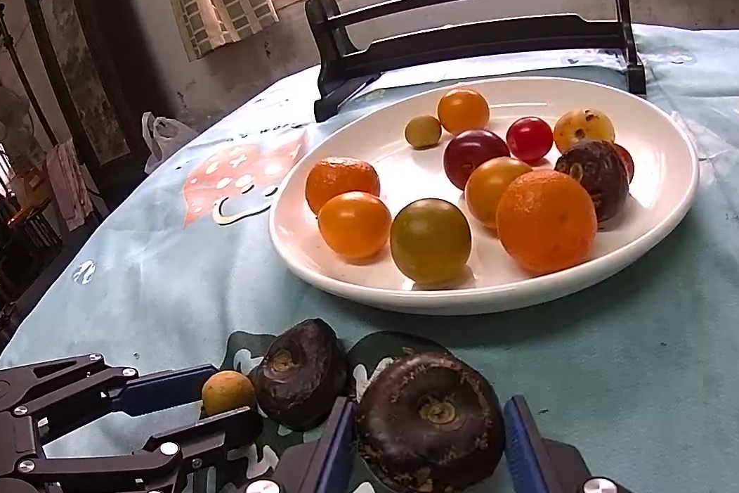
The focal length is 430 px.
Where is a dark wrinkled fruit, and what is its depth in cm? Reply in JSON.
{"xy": [429, 416], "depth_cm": 11.4}
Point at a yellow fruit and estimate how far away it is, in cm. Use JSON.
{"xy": [226, 391], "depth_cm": 17.6}
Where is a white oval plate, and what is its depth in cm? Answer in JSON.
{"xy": [671, 162], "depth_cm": 21.1}
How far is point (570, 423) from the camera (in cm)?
14.7
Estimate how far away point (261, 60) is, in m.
1.149
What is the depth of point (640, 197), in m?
0.215
